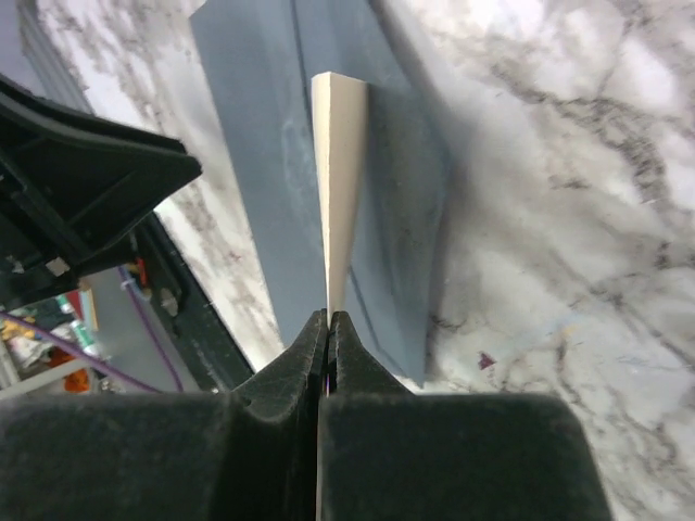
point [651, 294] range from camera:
13.4 cm.
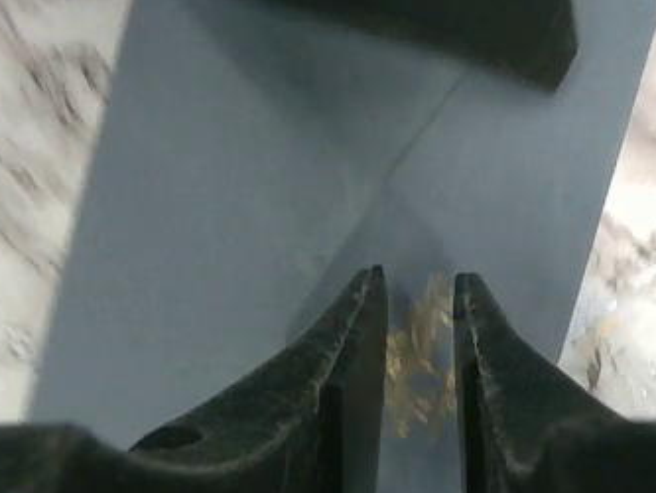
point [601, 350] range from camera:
16.4 cm.
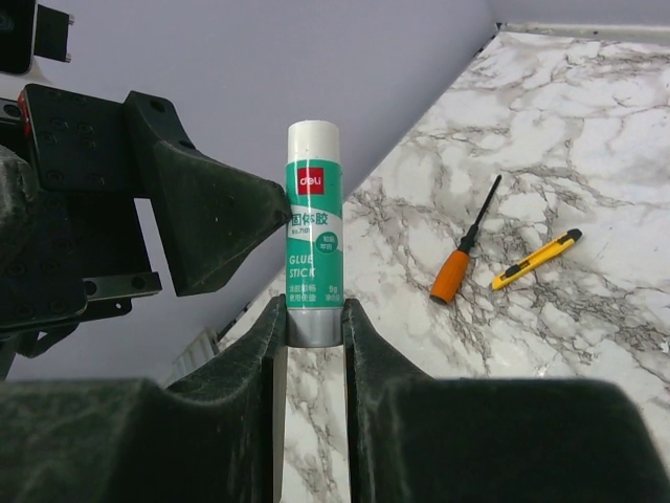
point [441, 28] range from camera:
67.5 cm.
